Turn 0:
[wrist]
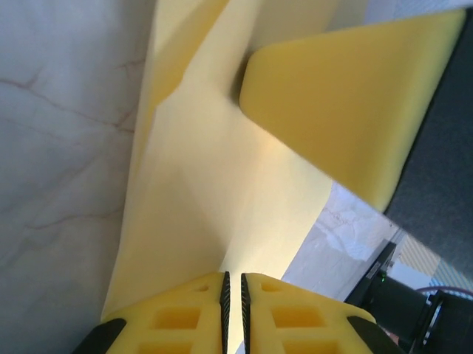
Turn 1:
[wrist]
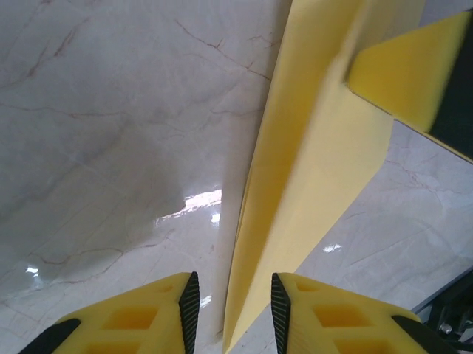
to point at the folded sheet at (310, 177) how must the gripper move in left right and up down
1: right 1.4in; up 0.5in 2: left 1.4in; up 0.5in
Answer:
1
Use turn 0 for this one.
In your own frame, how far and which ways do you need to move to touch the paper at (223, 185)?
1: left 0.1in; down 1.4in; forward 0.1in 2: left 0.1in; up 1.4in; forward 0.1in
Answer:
2
